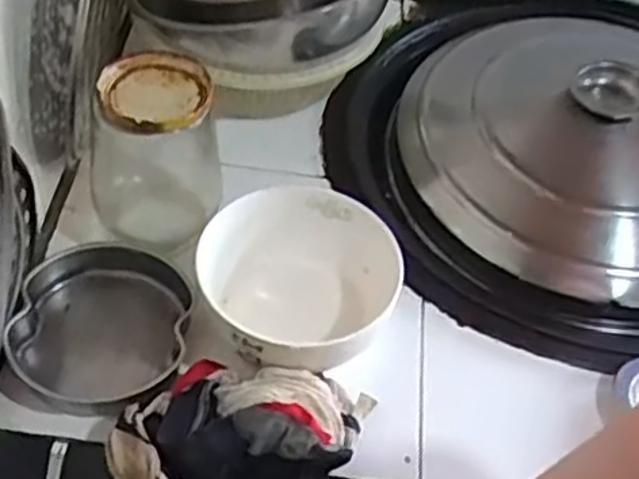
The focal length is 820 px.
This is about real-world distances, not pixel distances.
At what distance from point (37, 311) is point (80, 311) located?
4.9 centimetres

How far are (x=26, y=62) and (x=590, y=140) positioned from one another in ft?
1.593

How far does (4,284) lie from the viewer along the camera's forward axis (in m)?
0.559

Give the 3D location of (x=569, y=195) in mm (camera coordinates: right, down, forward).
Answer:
(222, -39, 736)

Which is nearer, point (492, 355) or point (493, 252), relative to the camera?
point (492, 355)

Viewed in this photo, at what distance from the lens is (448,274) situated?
2.340 feet

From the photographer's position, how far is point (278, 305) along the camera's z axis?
664 millimetres

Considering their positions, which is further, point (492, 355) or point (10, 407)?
point (492, 355)

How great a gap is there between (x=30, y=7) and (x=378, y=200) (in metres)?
0.354

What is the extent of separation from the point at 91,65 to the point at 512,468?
45.4cm

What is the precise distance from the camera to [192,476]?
52.0 centimetres

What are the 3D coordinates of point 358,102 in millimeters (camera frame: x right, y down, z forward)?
(41, -146, 872)

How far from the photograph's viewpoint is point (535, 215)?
720 mm

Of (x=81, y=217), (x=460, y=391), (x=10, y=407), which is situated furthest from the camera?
(x=81, y=217)

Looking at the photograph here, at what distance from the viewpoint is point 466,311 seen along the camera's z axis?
678mm

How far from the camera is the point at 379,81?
2.873ft

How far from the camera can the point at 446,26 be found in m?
0.961

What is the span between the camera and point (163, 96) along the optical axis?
2.028 feet

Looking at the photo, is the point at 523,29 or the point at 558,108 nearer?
the point at 558,108

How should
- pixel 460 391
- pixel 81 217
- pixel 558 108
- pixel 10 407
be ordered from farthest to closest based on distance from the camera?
1. pixel 558 108
2. pixel 81 217
3. pixel 460 391
4. pixel 10 407

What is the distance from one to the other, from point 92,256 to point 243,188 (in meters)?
0.186

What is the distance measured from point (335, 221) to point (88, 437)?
0.254 meters

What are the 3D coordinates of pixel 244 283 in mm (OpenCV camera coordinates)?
(-60, 35, 653)
